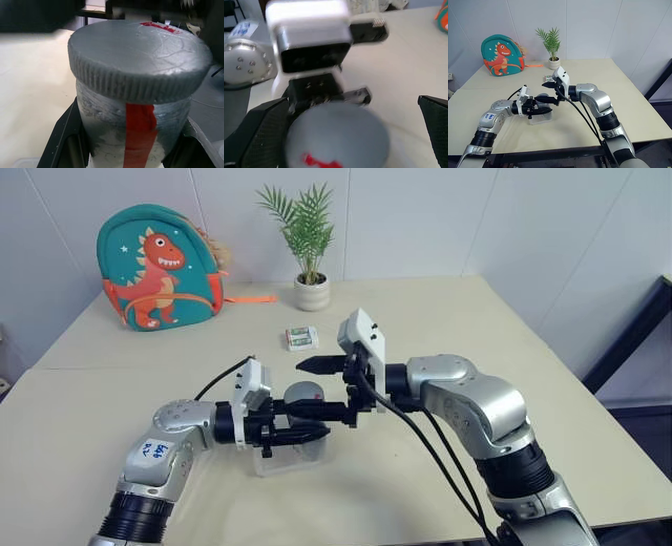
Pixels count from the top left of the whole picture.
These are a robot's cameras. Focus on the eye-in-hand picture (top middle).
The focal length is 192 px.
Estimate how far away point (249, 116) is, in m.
0.072
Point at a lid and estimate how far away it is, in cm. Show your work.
Position in the image: (338, 141)
Edges: (285, 145), (389, 145)
Apparent size = 389 − 285 = 104 px
Physical size ≈ 4.5 cm
Distance = focal length × physical size / apparent size = 192 × 4.5 / 104 = 8.3 cm
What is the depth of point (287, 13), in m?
0.096
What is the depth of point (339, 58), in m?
0.122
